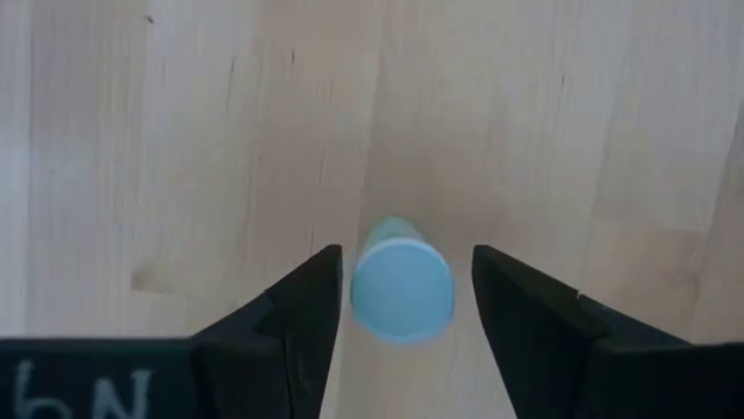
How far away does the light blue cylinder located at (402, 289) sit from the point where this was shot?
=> 9.0 centimeters
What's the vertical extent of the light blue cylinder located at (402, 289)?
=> 6.5 centimeters
